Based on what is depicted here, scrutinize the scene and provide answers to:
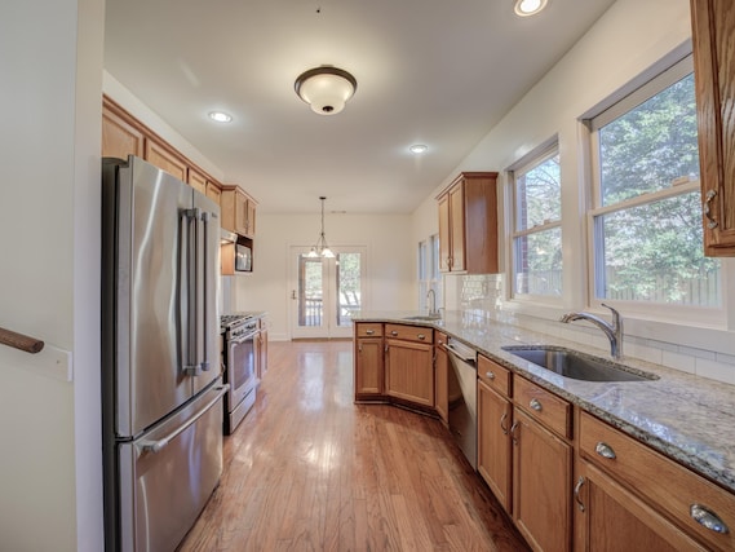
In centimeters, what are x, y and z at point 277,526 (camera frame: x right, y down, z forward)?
(-47, 130, 170)

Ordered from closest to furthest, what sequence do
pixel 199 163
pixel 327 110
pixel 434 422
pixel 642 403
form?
pixel 642 403 < pixel 327 110 < pixel 434 422 < pixel 199 163

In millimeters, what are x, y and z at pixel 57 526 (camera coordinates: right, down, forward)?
(-1118, 903, 1180)

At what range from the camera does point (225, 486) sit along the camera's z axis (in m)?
2.05

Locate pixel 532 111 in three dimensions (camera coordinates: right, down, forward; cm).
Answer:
(122, -122, 243)

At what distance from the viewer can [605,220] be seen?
1.90 metres

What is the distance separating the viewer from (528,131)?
248cm

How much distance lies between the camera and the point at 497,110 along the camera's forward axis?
9.02 feet

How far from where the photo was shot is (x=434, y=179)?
4.71m

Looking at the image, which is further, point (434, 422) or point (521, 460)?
point (434, 422)

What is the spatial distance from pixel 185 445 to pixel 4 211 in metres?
1.23

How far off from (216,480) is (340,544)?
0.87 m

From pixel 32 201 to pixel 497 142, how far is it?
124 inches

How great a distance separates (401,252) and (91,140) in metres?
6.20

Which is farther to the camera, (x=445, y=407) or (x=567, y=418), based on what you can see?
(x=445, y=407)

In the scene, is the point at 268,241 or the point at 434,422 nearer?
the point at 434,422

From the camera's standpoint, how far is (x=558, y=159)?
7.53 ft

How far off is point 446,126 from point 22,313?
3.11 meters

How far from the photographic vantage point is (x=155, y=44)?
1913mm

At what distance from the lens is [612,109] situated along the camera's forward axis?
1802 mm

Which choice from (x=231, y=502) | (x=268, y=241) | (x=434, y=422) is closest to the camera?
(x=231, y=502)

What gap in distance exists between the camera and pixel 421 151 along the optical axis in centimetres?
365

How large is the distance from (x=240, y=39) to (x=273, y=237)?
5.27m
